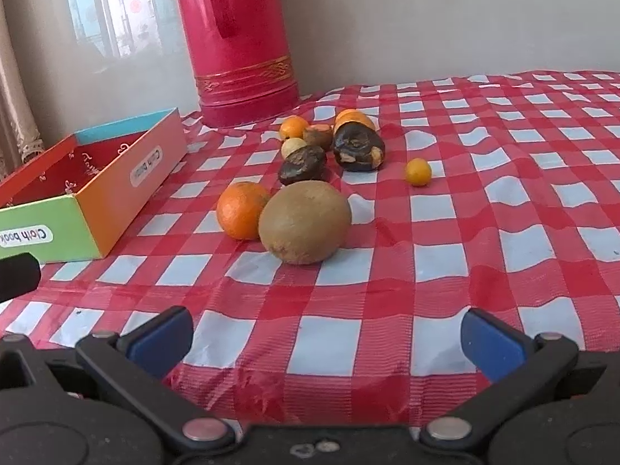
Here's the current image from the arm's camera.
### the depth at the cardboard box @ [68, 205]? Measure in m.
Looks like 0.258 metres.

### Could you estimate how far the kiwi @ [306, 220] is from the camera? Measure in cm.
Estimated at 22.7 centimetres.

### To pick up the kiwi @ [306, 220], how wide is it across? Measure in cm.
Approximately 4.8 centimetres.

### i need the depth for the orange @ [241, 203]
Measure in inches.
Its depth is about 10.5 inches.

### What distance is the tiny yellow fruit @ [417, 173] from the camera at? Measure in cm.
That's 29.7 centimetres.

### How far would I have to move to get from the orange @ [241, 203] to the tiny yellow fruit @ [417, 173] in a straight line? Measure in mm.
Roughly 127 millimetres in a straight line.

